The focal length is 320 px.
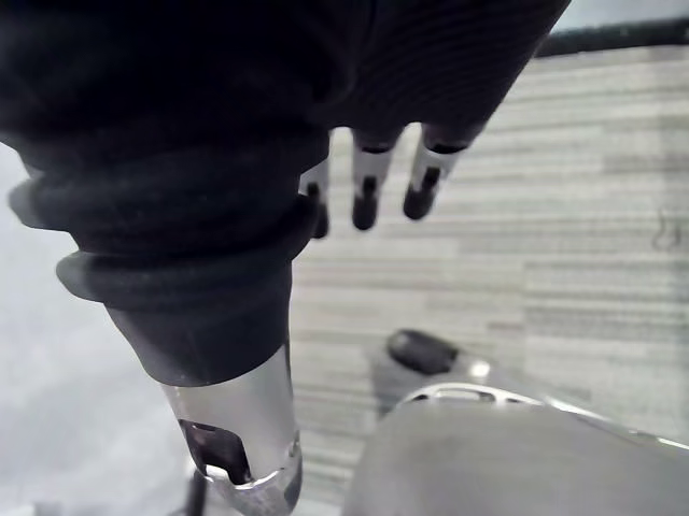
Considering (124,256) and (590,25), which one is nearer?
(124,256)

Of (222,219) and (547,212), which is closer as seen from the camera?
(222,219)

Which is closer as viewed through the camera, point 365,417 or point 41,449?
point 41,449

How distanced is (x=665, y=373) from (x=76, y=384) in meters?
0.809

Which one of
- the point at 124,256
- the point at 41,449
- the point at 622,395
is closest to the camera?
the point at 124,256

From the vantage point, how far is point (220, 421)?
0.067 metres

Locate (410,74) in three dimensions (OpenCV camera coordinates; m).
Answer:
(0.016, -0.041, 0.068)

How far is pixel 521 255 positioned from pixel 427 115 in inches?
22.16

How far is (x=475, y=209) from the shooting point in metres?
0.600

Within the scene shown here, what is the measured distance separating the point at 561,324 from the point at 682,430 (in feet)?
0.675

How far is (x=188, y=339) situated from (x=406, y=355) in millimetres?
532

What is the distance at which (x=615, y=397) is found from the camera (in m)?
0.479

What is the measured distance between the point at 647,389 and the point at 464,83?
2.042 ft

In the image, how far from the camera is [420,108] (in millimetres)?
80

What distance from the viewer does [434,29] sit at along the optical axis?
5.7 centimetres

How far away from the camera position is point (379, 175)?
0.151m

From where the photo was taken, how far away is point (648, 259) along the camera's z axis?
0.508 meters

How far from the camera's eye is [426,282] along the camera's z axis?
594mm

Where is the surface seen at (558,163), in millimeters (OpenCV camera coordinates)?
(395, -189, 579)

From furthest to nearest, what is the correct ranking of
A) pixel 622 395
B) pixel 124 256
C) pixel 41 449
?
pixel 622 395, pixel 41 449, pixel 124 256

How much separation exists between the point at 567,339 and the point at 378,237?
0.356 metres

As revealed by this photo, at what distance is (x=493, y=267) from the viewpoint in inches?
22.43

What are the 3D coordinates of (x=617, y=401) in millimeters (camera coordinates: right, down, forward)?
(417, 196, 478)
